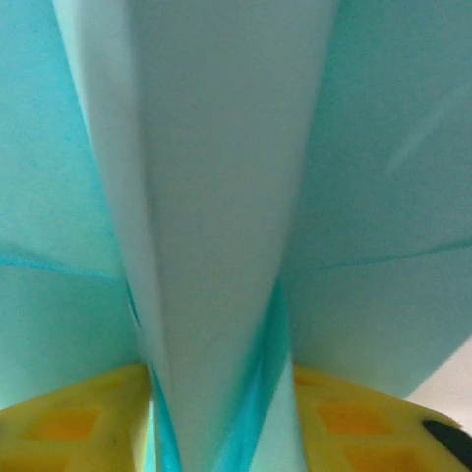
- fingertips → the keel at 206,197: 0.048 m
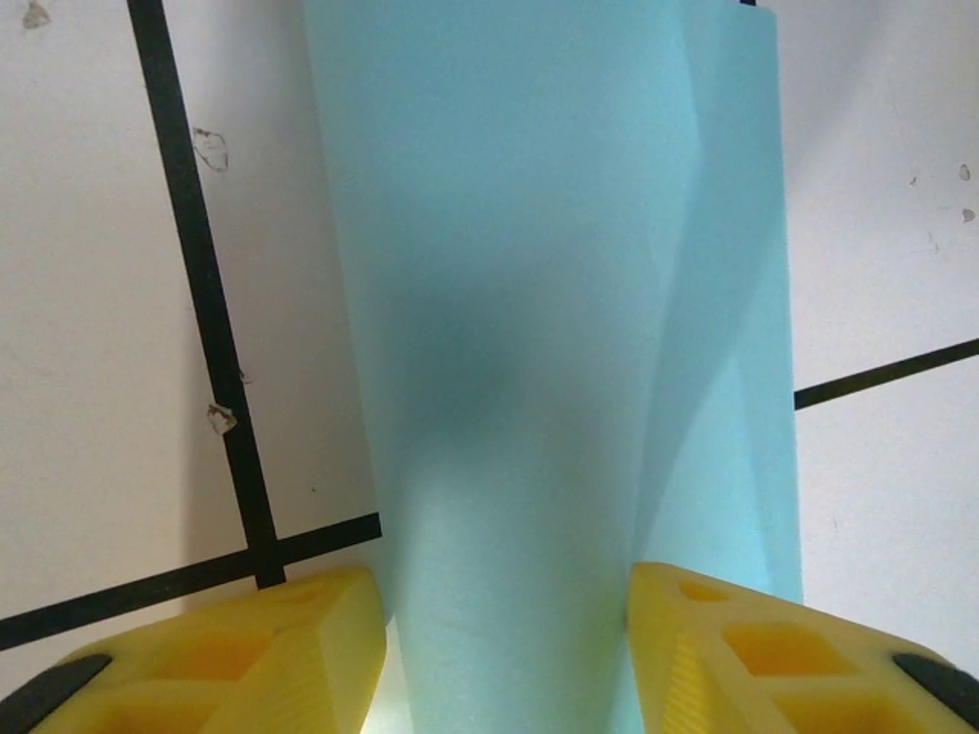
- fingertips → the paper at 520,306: 0.044 m
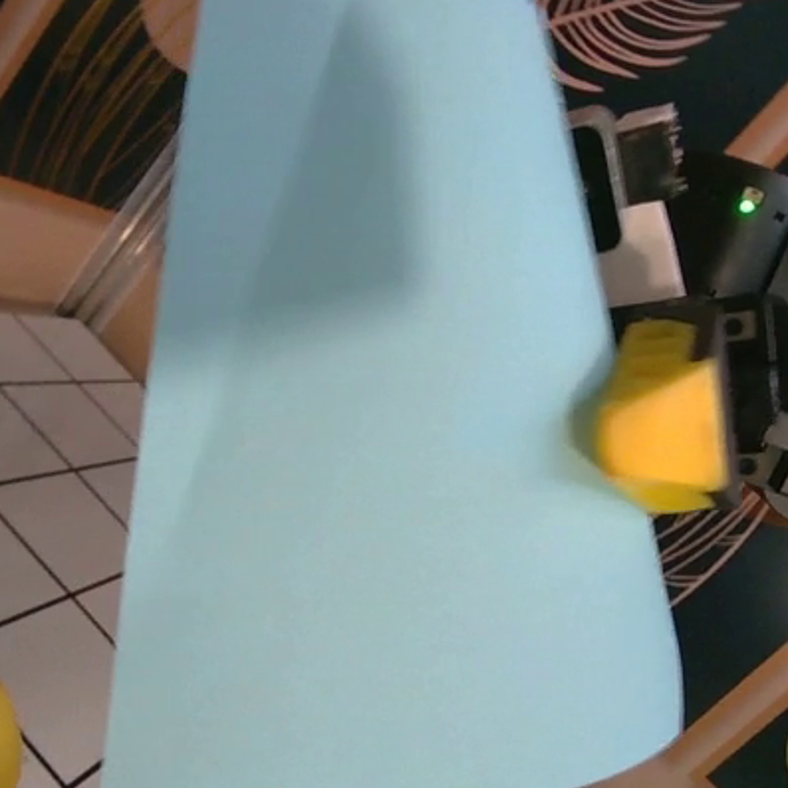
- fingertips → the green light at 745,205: 0.271 m
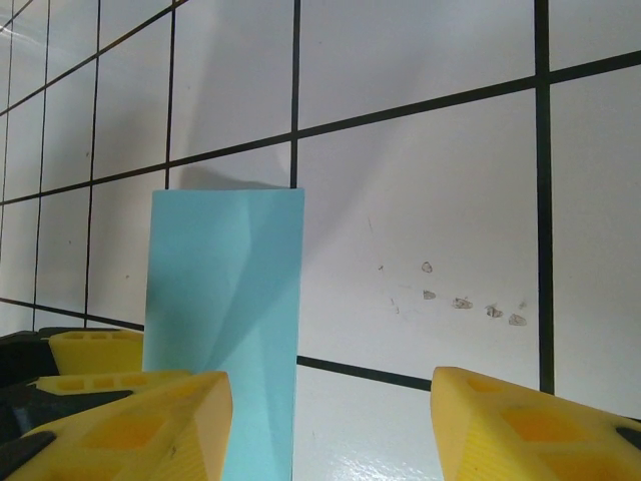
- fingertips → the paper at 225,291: 0.118 m
